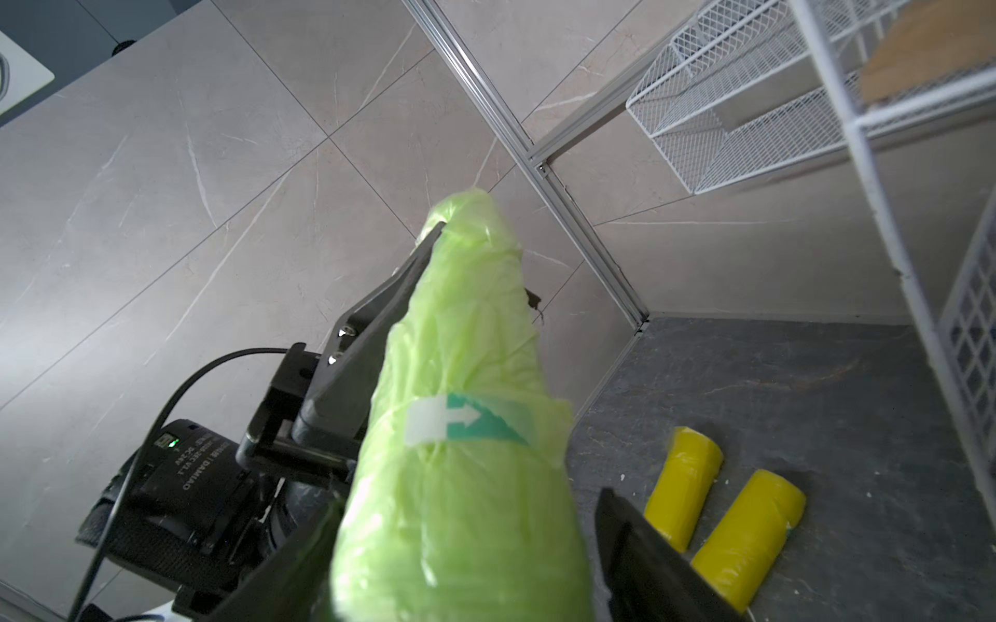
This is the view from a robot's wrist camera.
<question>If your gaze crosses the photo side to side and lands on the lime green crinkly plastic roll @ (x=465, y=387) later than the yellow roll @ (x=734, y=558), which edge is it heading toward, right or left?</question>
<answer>left</answer>
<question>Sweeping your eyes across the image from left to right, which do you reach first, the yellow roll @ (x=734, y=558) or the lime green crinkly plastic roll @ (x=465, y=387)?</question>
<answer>the lime green crinkly plastic roll</answer>
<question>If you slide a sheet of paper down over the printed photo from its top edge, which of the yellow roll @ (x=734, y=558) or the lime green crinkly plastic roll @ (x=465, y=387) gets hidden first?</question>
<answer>the lime green crinkly plastic roll</answer>
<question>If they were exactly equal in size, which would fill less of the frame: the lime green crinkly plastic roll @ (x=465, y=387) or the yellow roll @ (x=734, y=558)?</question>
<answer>the yellow roll</answer>
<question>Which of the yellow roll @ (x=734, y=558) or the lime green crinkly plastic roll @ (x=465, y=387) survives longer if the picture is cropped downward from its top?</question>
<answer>the yellow roll</answer>
